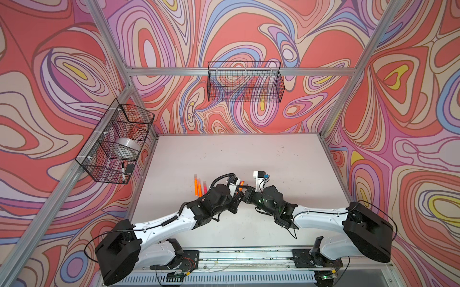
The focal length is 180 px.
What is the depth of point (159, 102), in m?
1.080
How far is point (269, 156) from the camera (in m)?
1.116
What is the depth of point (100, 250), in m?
0.432
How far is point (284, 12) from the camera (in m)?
0.775
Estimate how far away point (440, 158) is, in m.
0.568
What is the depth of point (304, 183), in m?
1.000
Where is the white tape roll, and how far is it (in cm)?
(128, 144), 74.3 cm
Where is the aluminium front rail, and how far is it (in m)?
(259, 258), 0.759 m
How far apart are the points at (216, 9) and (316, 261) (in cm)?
109.7
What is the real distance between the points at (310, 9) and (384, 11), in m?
0.310
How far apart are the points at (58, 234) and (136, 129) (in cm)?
44.9
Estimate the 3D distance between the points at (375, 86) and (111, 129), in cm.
122.7
